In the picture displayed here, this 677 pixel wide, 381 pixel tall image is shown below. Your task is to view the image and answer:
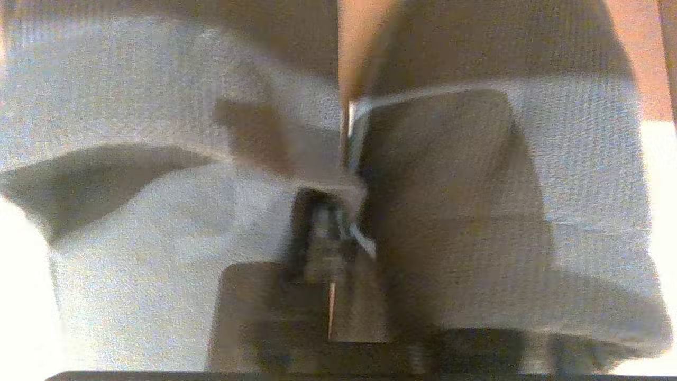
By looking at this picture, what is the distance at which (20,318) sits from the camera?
0.17 meters
